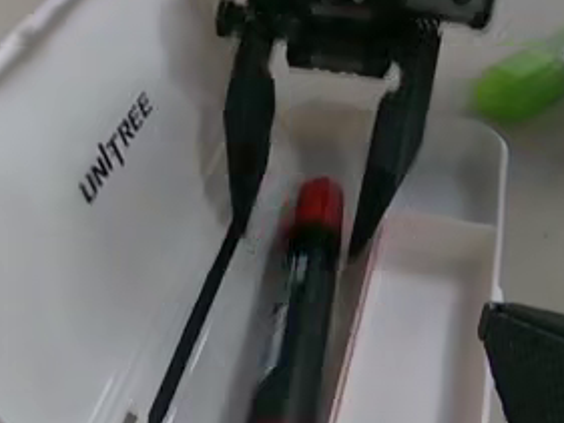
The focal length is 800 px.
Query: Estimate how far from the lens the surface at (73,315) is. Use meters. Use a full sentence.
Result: Relative to the camera, the surface at (73,315) sits at a depth of 0.208 meters.
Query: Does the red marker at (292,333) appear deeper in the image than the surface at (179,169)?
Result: no
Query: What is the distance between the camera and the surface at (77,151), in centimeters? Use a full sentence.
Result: Along the camera's viewing axis, the surface at (77,151) is 22.3 centimeters out.
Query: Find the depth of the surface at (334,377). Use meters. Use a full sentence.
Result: The surface at (334,377) is at a depth of 0.237 meters.
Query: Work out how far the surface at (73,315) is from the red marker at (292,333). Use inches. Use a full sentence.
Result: Measured in 3D, the distance from the surface at (73,315) to the red marker at (292,333) is 2.5 inches.
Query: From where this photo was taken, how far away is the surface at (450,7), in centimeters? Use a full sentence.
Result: Measured from the camera, the surface at (450,7) is 25.2 centimeters away.
